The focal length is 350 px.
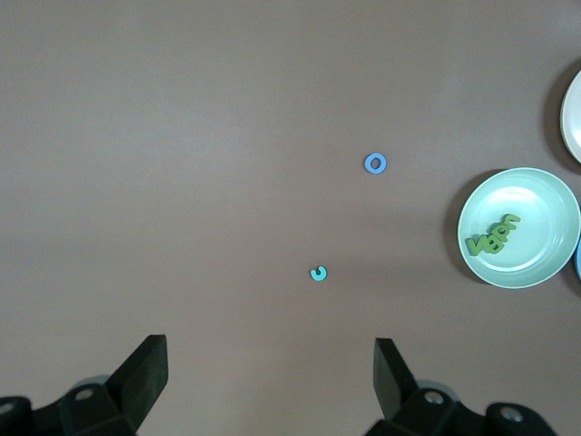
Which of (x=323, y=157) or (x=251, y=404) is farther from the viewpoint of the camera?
(x=251, y=404)

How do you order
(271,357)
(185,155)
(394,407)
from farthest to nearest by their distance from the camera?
(271,357) → (185,155) → (394,407)

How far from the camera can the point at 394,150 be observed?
575 millimetres

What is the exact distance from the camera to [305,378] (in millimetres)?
632

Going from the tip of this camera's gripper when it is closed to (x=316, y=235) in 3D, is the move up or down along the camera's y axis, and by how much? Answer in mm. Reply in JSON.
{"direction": "up", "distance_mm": 39}

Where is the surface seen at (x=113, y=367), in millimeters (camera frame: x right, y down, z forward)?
(-325, 262, 629)

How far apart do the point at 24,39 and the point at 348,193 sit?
569mm

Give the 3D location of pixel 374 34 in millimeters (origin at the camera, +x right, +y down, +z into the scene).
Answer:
(127, -294, 549)

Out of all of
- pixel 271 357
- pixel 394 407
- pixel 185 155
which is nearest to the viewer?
pixel 394 407

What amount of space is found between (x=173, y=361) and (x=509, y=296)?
605 millimetres

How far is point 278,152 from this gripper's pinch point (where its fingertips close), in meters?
0.447

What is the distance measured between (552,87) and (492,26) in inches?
5.43

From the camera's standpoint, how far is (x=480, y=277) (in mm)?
576

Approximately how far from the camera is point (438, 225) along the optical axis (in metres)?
0.592

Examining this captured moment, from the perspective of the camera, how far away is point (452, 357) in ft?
2.051

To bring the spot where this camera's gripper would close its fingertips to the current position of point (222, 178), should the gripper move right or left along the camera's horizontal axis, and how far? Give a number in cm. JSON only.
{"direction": "left", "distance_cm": 10.6}

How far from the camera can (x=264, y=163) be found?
1.895 ft

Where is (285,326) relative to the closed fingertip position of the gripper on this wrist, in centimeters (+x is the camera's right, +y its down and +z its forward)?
(-0.4, 12.1, 45.4)

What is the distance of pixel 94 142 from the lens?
1.880 feet

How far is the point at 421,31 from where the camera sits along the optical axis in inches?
21.59

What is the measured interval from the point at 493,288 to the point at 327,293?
0.289 m

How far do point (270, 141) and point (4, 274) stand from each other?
1.693ft

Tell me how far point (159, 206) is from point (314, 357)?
0.376m

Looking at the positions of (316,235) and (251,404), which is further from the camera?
(251,404)

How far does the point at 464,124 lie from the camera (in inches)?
22.38

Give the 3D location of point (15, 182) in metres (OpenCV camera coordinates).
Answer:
(-0.464, -0.067, 0.583)
